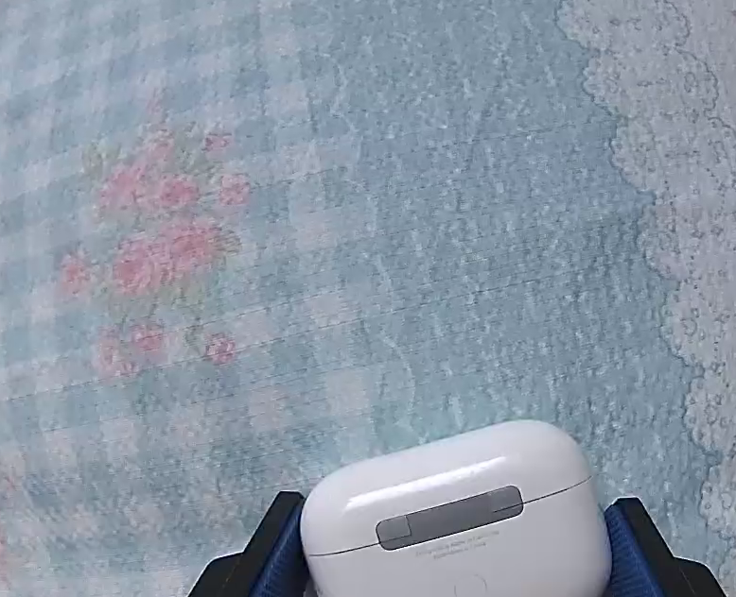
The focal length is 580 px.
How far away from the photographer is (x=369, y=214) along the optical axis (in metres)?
0.131

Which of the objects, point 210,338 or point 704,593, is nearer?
point 704,593

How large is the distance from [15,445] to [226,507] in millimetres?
62

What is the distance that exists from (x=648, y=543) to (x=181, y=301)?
11.0 cm

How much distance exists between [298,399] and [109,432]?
0.048m

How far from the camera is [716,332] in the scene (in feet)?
0.387

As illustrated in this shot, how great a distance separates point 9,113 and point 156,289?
8.6cm

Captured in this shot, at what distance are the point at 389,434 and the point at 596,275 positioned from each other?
58 millimetres

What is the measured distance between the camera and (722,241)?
0.122 metres

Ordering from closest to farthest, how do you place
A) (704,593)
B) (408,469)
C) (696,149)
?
1. (704,593)
2. (408,469)
3. (696,149)

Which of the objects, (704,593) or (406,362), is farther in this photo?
(406,362)

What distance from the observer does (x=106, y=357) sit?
130 mm

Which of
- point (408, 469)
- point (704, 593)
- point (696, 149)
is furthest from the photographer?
point (696, 149)

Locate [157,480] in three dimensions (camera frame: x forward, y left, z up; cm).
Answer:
(12.3, 4.9, -4.0)

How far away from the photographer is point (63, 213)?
13.9 centimetres

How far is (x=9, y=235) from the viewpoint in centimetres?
14.0

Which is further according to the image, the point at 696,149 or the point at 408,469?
the point at 696,149

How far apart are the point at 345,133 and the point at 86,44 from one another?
0.302ft

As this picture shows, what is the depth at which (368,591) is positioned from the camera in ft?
0.320

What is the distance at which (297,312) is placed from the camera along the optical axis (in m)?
0.128

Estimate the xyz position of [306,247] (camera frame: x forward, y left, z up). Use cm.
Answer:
(13.1, 1.4, 1.1)

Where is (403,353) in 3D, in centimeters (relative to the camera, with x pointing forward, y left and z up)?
(12.4, -0.8, -1.2)

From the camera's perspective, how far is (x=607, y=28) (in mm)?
138
